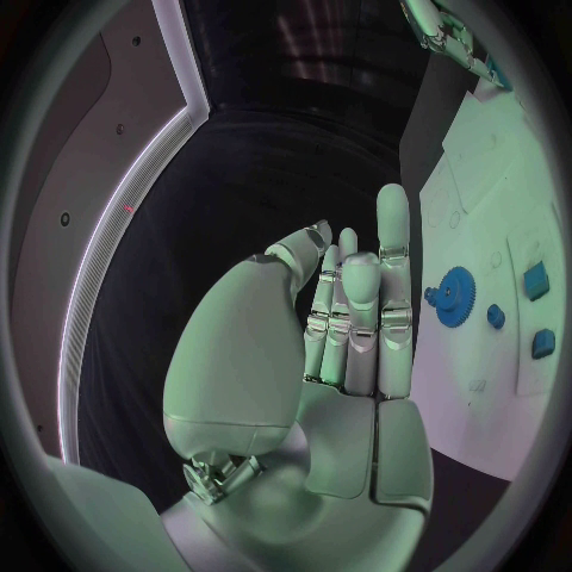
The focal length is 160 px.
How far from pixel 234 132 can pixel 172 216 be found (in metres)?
0.67

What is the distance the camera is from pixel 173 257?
0.71m

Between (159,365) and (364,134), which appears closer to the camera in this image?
(159,365)

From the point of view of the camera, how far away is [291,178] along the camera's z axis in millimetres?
768

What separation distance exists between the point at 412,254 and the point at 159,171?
5.517 feet

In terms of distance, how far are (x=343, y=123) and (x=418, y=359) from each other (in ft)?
4.17

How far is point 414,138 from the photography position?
12.55 inches

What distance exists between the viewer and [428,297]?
18.2 cm

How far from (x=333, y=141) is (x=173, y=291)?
1.13 metres

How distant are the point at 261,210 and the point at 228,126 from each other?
0.86 metres

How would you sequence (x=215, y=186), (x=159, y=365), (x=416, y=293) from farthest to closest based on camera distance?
(x=215, y=186)
(x=159, y=365)
(x=416, y=293)

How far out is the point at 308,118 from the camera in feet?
3.06

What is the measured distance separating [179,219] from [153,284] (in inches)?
12.82

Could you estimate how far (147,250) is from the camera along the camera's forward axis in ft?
2.45

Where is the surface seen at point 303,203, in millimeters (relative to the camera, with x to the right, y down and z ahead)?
(70, -313, 717)

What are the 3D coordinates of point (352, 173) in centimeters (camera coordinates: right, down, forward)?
(34.4, -48.9, 75.3)

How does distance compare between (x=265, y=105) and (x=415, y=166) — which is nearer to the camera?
(x=415, y=166)

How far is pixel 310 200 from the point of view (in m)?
0.72

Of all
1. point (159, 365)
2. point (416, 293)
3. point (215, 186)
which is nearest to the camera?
point (416, 293)

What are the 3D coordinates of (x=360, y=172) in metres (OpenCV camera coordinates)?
(0.396, -0.503, 0.754)

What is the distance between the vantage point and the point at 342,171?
2.498ft

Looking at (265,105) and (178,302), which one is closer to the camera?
(178,302)

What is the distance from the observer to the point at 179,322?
0.61 metres
